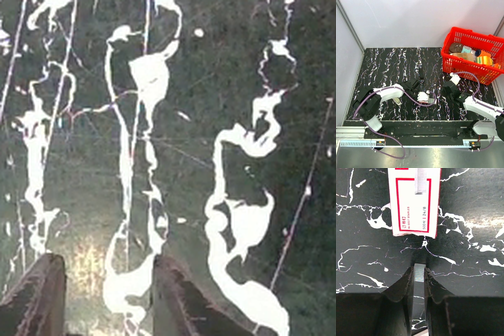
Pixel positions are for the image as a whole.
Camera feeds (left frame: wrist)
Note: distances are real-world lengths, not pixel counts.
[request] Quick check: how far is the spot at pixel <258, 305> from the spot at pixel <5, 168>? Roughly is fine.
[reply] 106 millimeters.
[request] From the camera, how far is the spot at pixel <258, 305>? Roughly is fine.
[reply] 222 millimeters.
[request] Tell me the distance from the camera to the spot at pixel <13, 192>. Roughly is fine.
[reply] 245 millimeters.
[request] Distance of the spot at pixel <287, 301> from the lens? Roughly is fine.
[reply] 220 millimeters.
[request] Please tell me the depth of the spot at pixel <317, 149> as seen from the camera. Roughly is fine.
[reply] 220 millimeters.
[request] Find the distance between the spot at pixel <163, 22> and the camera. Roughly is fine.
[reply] 235 millimeters.
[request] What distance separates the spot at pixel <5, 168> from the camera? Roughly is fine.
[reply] 246 millimeters.
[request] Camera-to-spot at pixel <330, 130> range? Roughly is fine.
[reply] 220 millimeters.
